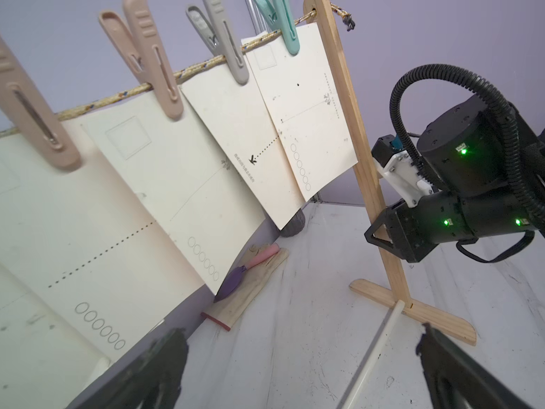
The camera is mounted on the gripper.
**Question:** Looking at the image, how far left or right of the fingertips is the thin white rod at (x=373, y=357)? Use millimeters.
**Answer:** Around 110 mm to the right.

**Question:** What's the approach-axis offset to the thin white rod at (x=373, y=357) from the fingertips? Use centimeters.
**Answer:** 18.2 cm or so.

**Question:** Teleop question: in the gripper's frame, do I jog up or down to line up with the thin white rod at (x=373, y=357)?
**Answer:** Move the gripper down.

